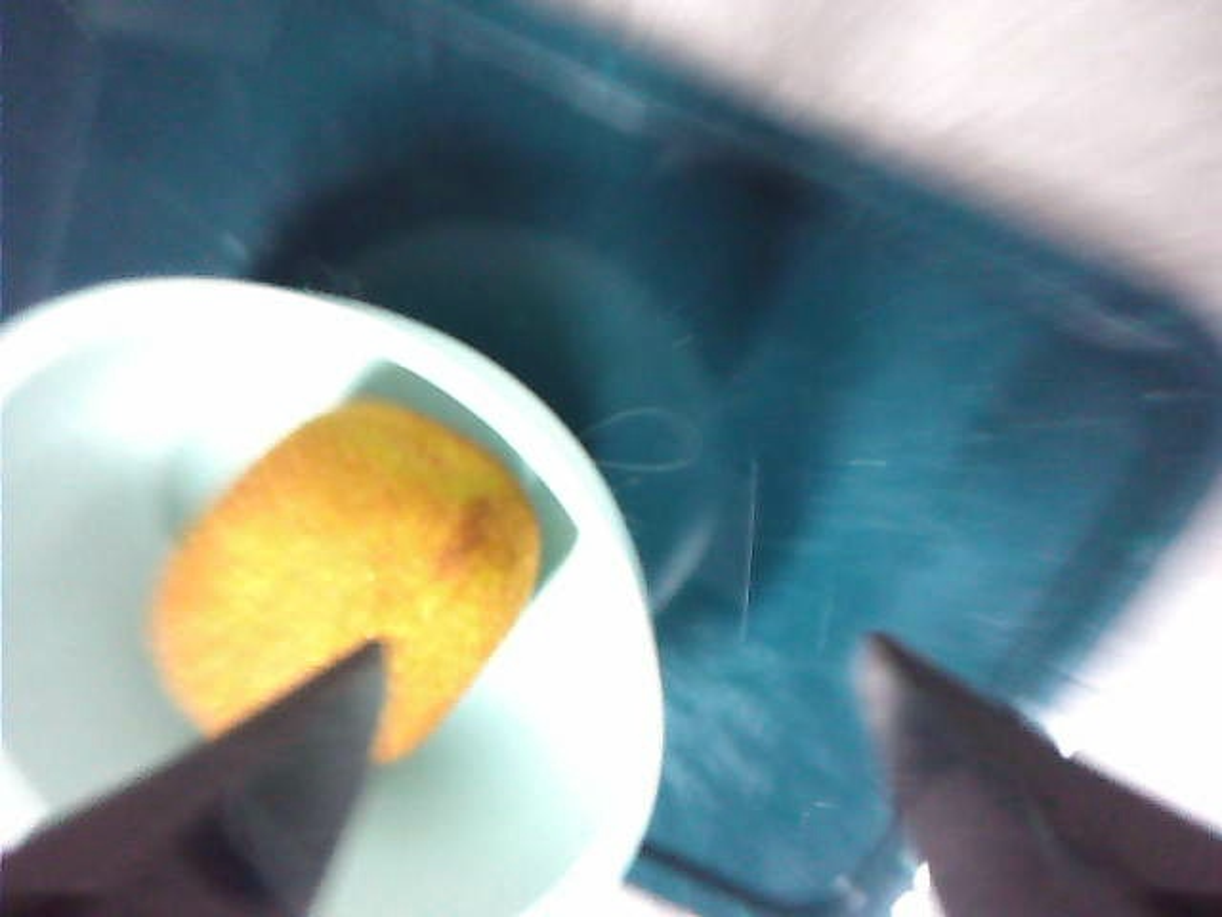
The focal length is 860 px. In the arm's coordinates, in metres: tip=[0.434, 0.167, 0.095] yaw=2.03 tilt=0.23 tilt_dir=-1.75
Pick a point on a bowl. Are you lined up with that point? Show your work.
Bowl: pixel (146, 390)
Going straight down, the gripper lands at: (681, 536)
Offset right in the picture ≈ -0.084 m
Offset up in the picture ≈ 0.034 m
Picture right, in the arm's axes = (cos(yaw), sin(yaw)) = (cos(2.03), sin(2.03)) = (-0.443, 0.896)
Picture up, in the arm's axes = (-sin(yaw), cos(yaw)) = (-0.896, -0.443)
Move = offset right × picture right + offset up × picture up = -0.084 × (-0.443, 0.896) + 0.034 × (-0.896, -0.443) = (0.007, -0.090) m
New position = tip + move = (0.434, 0.167) + (0.007, -0.090) = (0.441, 0.077) m
Length of the move = √(0.007² + (-0.090)²) = 0.090 m
Lined up (within 0.02 m)? 0.090 ≥ 0.02, so no
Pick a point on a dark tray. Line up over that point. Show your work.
Dark tray: pixel (863, 409)
Going straight down, the gripper lands at: (681, 536)
Offset right in the picture ≈ 0.034 m
Offset up in the picture ≈ 0.029 m
Picture right, in the arm's axes = (cos(yaw), sin(yaw)) = (cos(2.03), sin(2.03)) = (-0.443, 0.896)
Picture up, in the arm's axes = (-sin(yaw), cos(yaw)) = (-0.896, -0.443)
Move = offset right × picture right + offset up × picture up = 0.034 × (-0.443, 0.896) + 0.029 × (-0.896, -0.443) = (-0.041, 0.018) m
New position = tip + move = (0.434, 0.167) + (-0.041, 0.018) = (0.393, 0.185) m
Length of the move = √((-0.041)² + 0.018²) = 0.045 m
Lined up before moving (within 0.02 m)? 0.045 ≥ 0.02, so no
